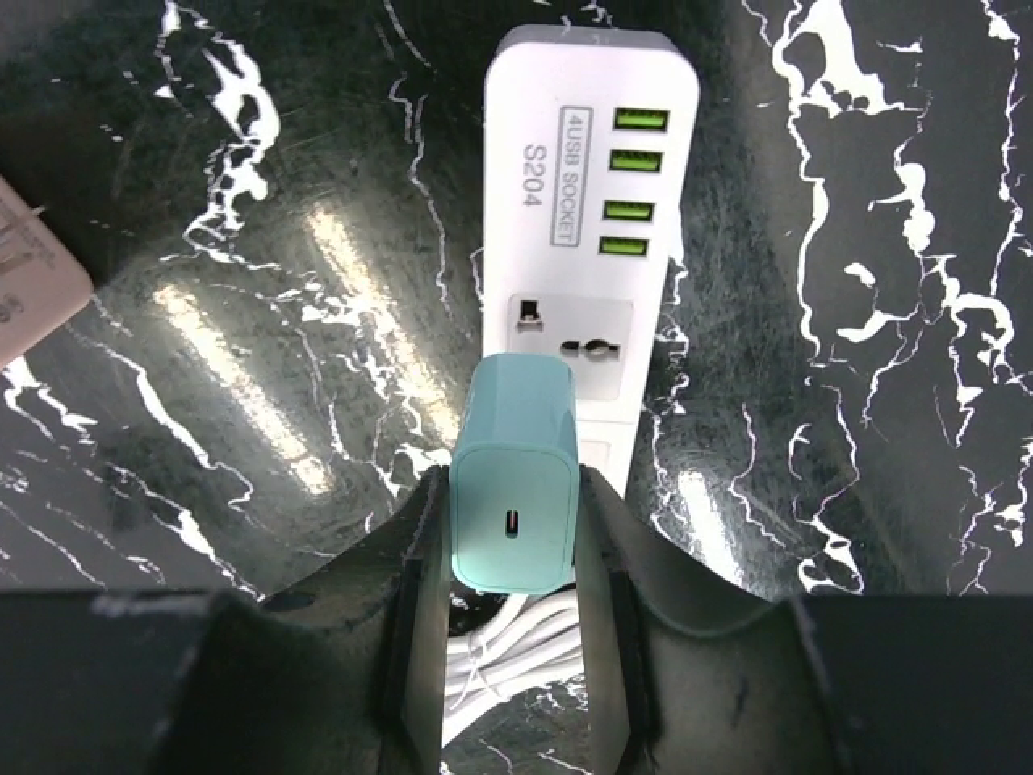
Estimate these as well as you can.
[request] Ignore everything else; how wide is the light teal charger plug seen at (514, 475)? (in cm)
[reply] 2.7
[request] What is the maximum extent of the light teal charger plug seen at (514, 475)? (in cm)
[reply] 5.6
